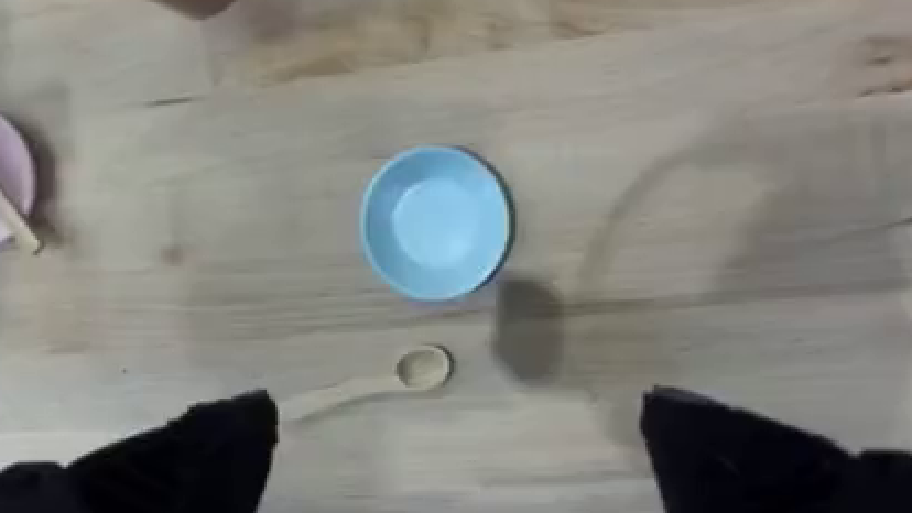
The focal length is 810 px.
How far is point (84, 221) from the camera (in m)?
0.471
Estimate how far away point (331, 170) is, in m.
0.433
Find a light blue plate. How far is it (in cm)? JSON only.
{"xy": [435, 216], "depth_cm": 42.0}
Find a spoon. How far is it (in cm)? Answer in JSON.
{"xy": [421, 375], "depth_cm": 43.8}
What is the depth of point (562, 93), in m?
0.401
